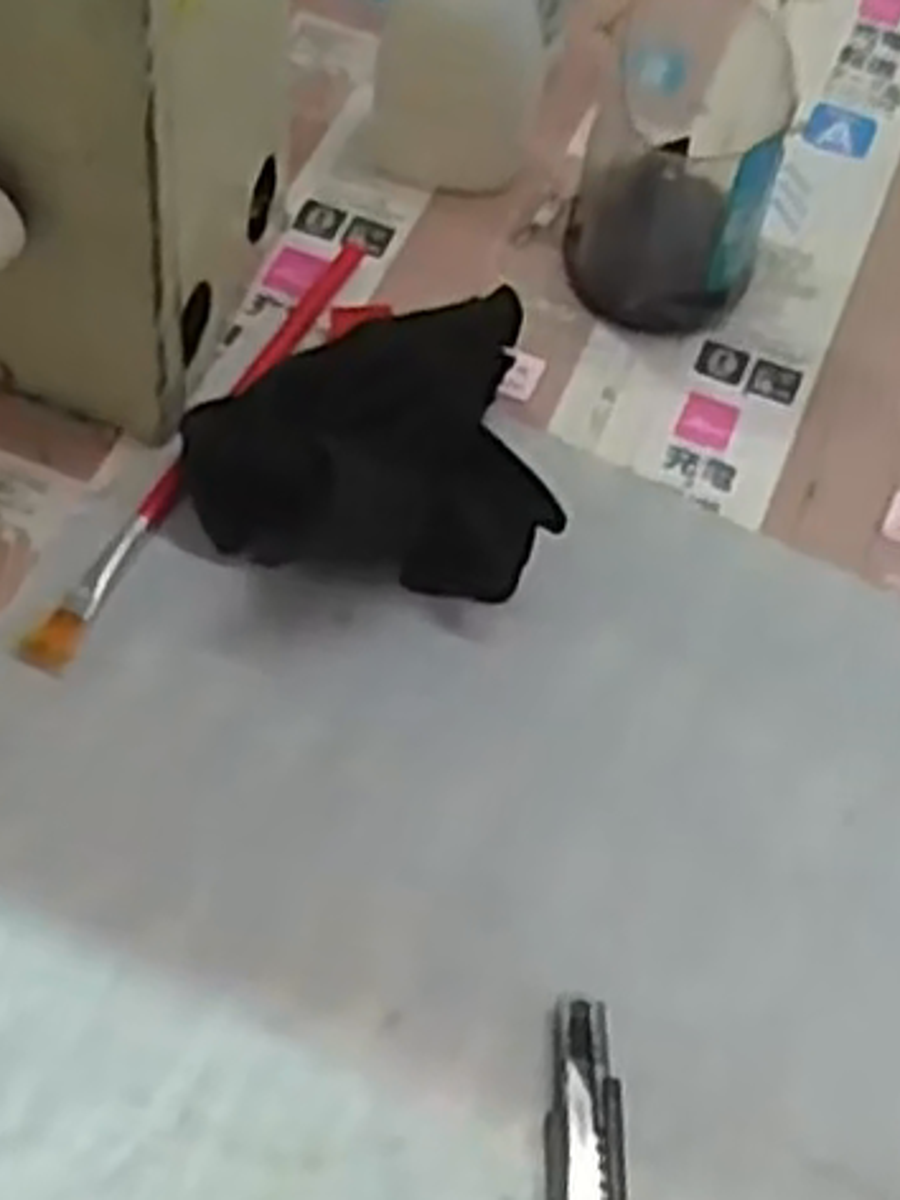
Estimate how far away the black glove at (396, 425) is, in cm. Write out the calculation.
Opposite edges: (187, 500), (558, 500)
True size parallel to the image plane ≈ 8.7 cm
Size in the image = 558 − 187 = 371 px
Focal length ≈ 1620 px
Distance = focal length × true size / size in the image = 1620 × 8.7 / 371 = 38.0 cm
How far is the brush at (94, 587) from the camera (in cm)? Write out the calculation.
Opposite edges: (367, 249), (34, 667)
True size parallel to the image plane ≈ 13.1 cm
Size in the image = √((367 − 34)² + (667 − 249)²) = 534 px
Distance = focal length × true size / size in the image = 1620 × 13.1 / 534 = 39.7 cm
